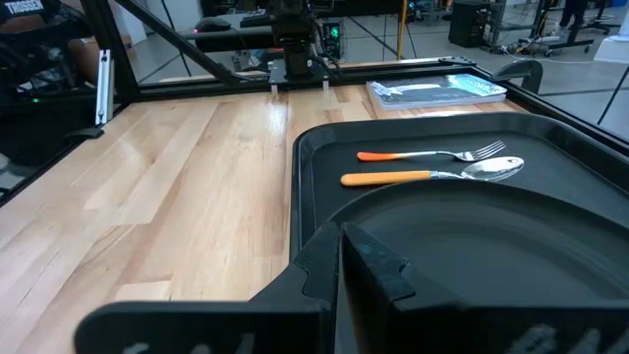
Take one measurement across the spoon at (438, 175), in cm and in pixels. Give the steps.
Actual span ≈ 21.2 cm
Opposite edges: (347, 185), (522, 166)
Span in pixels = √((522 - 347)² + (185 - 166)²) = 176 px
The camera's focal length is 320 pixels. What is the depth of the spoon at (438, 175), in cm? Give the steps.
Distance from the camera = focal length × actual span / span in pixels = 320 × 21.2 / 176 = 38.5 cm
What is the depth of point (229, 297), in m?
0.250
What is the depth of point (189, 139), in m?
0.499
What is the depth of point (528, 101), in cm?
51.1
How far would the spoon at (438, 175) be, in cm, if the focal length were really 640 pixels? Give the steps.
Distance from the camera = focal length × actual span / span in pixels = 640 × 21.2 / 176 = 77.1 cm
